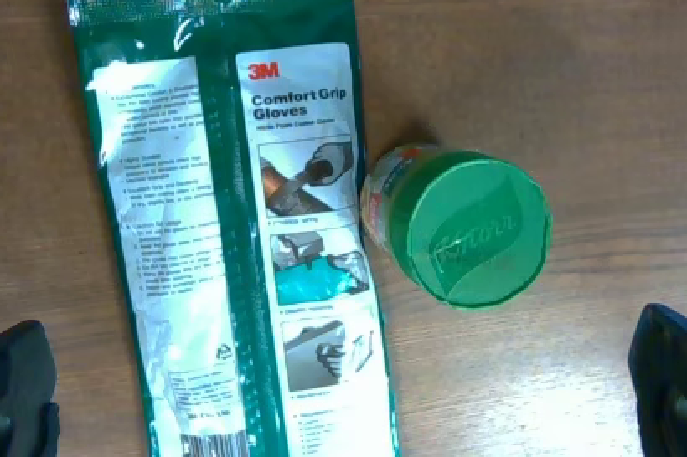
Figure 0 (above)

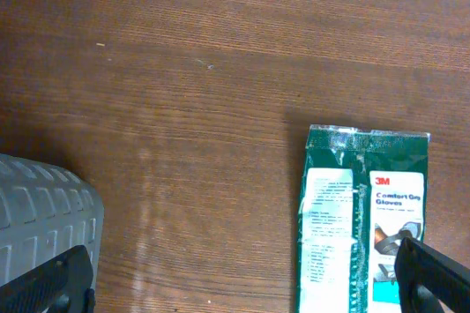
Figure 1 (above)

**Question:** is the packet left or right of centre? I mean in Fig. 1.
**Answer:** right

